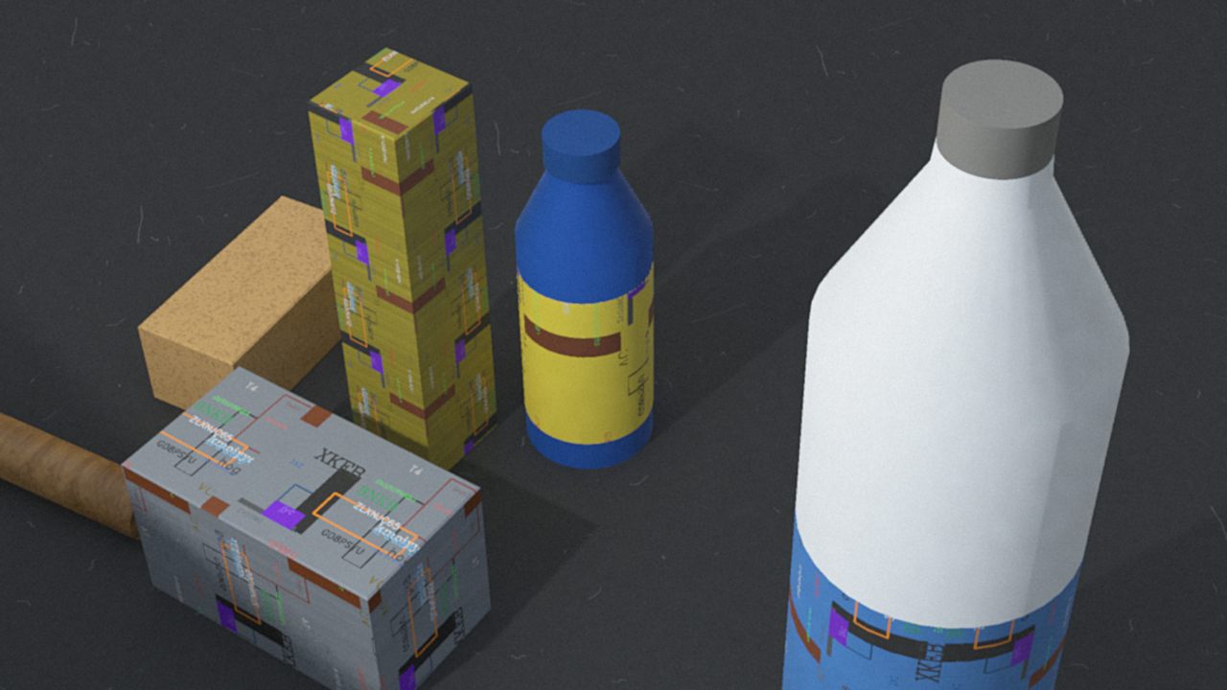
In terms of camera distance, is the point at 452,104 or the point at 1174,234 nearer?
the point at 452,104

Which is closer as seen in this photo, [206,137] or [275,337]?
[275,337]

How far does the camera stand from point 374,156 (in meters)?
0.707

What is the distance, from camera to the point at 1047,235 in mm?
496

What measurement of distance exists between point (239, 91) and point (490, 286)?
21.6 cm

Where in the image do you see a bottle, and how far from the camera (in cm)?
(586,299), 75.8 cm

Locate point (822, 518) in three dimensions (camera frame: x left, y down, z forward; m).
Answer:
(-0.061, 0.051, 0.560)

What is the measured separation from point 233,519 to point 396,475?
0.203ft

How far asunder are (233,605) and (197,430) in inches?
2.70

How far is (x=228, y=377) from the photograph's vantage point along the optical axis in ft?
2.504

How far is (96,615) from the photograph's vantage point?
76.6cm

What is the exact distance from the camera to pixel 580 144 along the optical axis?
732 mm

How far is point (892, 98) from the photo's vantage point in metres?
1.021

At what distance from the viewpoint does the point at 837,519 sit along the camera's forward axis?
553 millimetres

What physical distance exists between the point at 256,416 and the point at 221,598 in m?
0.072

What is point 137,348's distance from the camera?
2.896ft

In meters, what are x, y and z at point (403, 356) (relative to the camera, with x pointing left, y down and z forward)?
(0.084, 0.004, 0.772)

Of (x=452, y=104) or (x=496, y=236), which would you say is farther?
(x=496, y=236)
